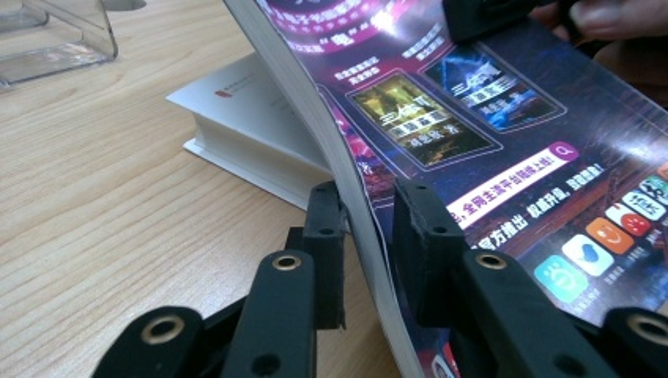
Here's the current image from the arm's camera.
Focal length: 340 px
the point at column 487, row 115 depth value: 6.3 inches.
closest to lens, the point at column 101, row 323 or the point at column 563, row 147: The point at column 101, row 323.
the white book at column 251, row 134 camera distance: 6.2 inches.
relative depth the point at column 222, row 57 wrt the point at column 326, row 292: 8.6 inches.
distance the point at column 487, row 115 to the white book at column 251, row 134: 4.4 inches.
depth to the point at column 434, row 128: 6.0 inches.
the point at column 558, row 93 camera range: 6.6 inches.
